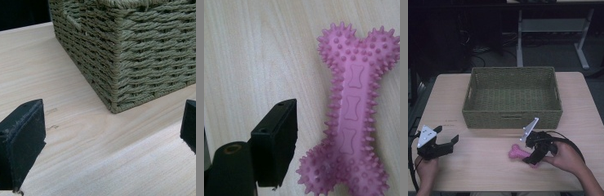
Q1. Give the depth of the pink spiked bone toy at pixel (350, 111) relative to the camera. I need it in m. Just the number.
A1. 0.12

Q2. is pixel (251, 24) behind pixel (373, 6) depth-wise
A2. yes

Q3. Depth reading at pixel (300, 29) (m)? Just the number.
A3. 0.16

Q4. Calculate the distance from pixel (317, 36) to the pink spiked bone toy at pixel (350, 111). I need it in m. Just the number.
A4. 0.07

Q5. Range to pixel (223, 60) (m)? Just the number.
A5. 0.17

Q6. What's the camera's distance to pixel (240, 43) (m)? Just the number.
A6. 0.17

Q7. Pixel (317, 36) or pixel (370, 161): which one is farther away from the camera?
A7. pixel (317, 36)

Q8. How far off is pixel (223, 60) from pixel (240, 43) (m)? Just the number.
A8. 0.02

